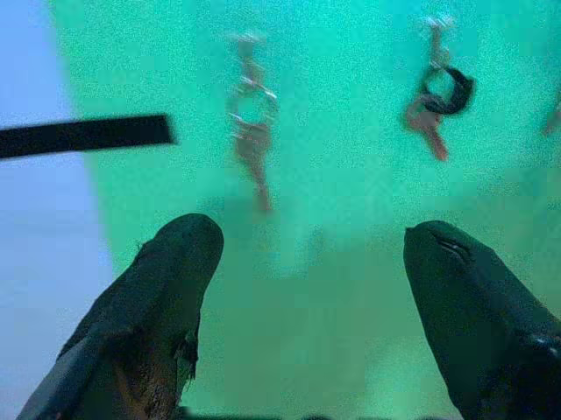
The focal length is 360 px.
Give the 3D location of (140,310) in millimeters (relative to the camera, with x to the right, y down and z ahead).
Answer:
(-25, 18, 62)

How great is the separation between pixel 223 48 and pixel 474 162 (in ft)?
0.530

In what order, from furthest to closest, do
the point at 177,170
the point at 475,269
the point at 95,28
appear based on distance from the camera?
the point at 177,170, the point at 95,28, the point at 475,269

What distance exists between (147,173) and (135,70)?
0.182 feet

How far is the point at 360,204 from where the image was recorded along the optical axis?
0.223m

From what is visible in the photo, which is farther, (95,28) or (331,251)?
(331,251)

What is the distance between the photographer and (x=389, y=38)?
0.611 feet

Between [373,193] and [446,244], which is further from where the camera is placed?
[373,193]

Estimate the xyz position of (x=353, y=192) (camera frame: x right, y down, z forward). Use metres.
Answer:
(0.043, -0.011, 0.220)

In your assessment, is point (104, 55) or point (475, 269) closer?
point (475, 269)

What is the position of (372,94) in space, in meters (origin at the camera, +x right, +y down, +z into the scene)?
(0.049, -0.063, 0.197)

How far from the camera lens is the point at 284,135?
20.1 cm

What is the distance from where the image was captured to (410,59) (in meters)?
0.192

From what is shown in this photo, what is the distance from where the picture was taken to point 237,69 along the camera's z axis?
18.5cm

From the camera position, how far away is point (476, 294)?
2.67 inches

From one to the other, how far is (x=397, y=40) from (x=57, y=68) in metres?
0.175

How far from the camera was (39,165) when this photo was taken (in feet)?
0.650

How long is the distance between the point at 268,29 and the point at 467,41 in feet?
0.351

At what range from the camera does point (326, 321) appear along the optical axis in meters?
0.253

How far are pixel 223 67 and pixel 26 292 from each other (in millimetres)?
192

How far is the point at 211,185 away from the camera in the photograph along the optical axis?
0.209 metres

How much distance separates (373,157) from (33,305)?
0.239 m

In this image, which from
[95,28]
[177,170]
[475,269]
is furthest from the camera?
[177,170]
